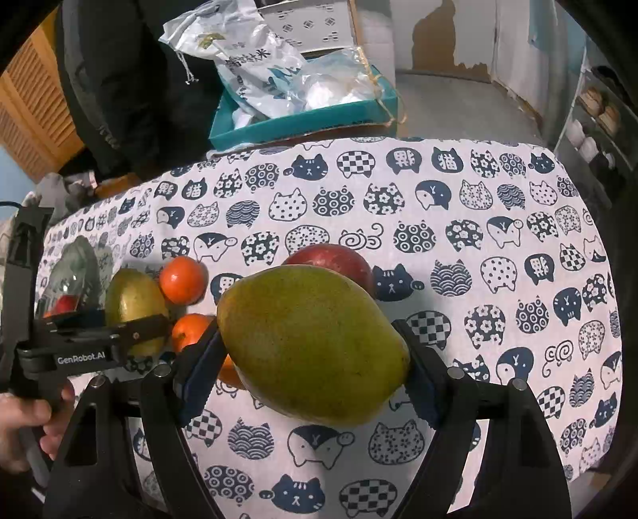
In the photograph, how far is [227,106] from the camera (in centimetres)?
46.5

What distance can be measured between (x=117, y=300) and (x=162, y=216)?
0.468ft

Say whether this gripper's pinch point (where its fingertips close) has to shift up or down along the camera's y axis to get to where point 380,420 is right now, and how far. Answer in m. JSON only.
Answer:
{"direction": "down", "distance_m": 0.082}

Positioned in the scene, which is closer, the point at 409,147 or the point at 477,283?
the point at 477,283

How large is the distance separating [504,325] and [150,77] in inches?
29.67

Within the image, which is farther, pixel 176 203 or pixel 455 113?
pixel 455 113

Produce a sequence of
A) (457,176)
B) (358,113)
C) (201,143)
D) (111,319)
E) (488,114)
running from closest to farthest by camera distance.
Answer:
(111,319) < (457,176) < (358,113) < (201,143) < (488,114)

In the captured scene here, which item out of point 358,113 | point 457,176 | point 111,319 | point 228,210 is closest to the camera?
point 111,319

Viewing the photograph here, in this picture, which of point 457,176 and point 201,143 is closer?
point 457,176

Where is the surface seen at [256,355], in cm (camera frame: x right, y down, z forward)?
(-1.8, 3.4, 8.0)

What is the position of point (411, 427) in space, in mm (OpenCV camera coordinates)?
(75, 123, 137)

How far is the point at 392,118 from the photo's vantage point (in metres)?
0.36

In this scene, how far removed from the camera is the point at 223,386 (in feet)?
0.59

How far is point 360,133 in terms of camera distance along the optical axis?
0.40m

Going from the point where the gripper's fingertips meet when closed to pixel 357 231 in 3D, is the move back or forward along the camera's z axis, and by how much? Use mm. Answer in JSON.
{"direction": "forward", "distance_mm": 98}

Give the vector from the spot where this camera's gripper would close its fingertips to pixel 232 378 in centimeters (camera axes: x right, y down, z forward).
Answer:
(-5.1, 4.2, 1.3)

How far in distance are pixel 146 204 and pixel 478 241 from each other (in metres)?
0.41

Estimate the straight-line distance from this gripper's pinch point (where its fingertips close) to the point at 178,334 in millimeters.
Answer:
115

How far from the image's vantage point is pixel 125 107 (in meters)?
0.37

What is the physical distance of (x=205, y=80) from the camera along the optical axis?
1.363 ft

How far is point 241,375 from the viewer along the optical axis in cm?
8.8

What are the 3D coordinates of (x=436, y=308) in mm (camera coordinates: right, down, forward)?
(105, 41, 181)

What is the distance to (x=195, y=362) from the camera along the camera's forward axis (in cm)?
7.6

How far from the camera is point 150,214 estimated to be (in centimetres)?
26.6

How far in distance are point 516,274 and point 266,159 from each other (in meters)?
0.29

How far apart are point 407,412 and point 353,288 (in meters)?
0.13

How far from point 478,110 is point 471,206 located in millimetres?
1163
